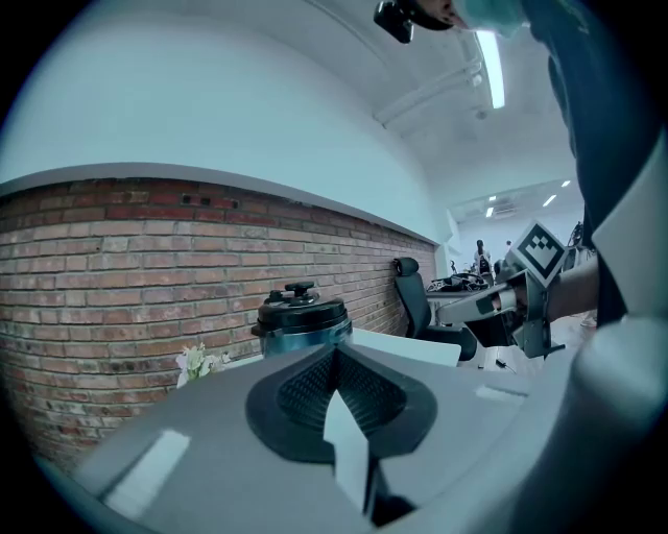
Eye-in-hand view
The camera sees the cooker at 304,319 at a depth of 32.2 centimetres.
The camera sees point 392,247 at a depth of 140.7 centimetres.
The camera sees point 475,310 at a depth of 14.2 centimetres.
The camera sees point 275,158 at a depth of 55.6 centimetres.
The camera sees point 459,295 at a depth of 124.9 centimetres.
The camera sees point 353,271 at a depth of 100.1 centimetres.
